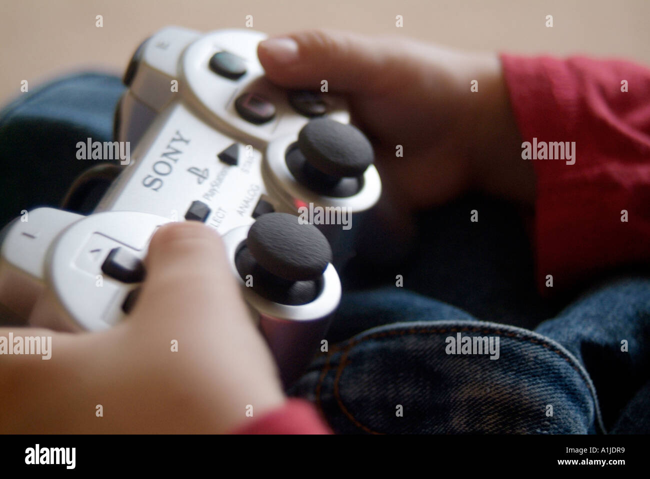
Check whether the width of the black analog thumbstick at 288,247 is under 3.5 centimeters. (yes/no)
Yes
